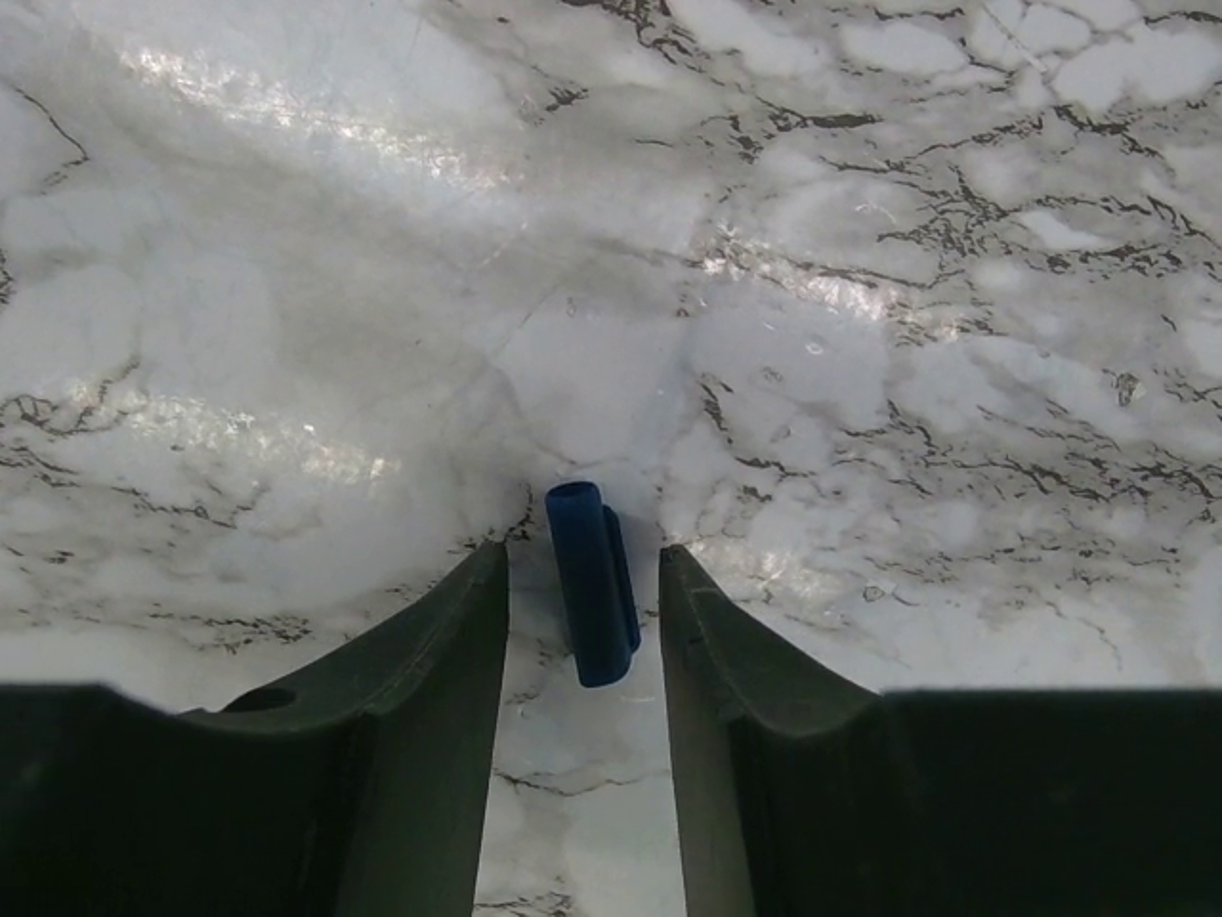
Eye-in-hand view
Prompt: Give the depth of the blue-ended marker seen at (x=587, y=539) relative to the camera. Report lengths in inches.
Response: It's about 5.8 in away.

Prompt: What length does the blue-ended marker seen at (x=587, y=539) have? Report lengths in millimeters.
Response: around 43 mm

